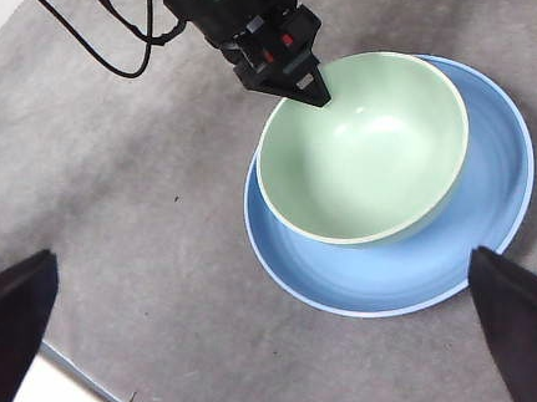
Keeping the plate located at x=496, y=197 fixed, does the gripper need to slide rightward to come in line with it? yes
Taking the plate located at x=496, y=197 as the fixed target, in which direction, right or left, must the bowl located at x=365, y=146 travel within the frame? right
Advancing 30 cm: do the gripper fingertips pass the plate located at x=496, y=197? yes
